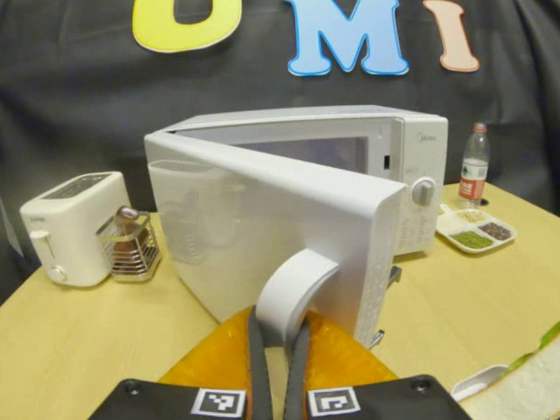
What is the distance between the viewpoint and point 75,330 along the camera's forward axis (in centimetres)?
32.0

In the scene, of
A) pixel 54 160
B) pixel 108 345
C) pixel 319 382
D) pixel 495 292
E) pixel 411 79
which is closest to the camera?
pixel 319 382

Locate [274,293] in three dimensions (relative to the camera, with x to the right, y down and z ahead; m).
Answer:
(-0.002, 0.043, 0.128)

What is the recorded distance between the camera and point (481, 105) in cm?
75.9

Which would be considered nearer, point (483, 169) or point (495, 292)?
point (495, 292)

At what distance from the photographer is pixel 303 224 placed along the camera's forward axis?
140mm

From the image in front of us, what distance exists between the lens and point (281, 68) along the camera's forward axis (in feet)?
2.206

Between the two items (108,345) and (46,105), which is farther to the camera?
(46,105)

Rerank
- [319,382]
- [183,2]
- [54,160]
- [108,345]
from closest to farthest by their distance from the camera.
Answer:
[319,382], [108,345], [183,2], [54,160]

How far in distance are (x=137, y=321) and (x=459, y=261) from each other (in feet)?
1.762

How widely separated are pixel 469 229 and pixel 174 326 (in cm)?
57.8

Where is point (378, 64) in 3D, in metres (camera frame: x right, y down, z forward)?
(0.287, -0.462, 0.700)

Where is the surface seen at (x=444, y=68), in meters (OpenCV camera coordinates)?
(0.531, -0.487, 0.715)

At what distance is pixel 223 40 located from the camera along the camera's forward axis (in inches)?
24.00

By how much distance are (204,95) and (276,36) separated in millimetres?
263

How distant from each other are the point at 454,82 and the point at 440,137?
22.99 inches

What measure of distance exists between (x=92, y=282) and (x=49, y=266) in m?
0.088

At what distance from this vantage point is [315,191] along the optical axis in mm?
131

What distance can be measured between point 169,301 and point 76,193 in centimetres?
26.5

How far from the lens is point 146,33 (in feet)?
1.812

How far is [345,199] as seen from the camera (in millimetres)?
118

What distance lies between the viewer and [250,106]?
70.2 cm

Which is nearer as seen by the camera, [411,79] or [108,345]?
[108,345]
